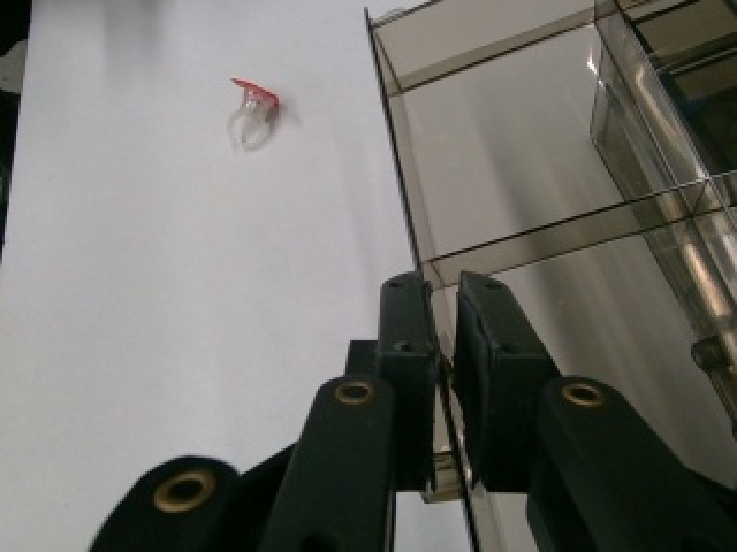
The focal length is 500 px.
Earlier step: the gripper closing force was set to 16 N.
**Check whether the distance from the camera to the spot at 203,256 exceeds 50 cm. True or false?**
False.

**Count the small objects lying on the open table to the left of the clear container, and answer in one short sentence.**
There is one small object lying there.

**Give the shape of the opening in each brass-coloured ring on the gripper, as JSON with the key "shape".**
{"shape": "round"}

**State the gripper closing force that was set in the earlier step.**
16 N

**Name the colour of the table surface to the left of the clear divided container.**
White

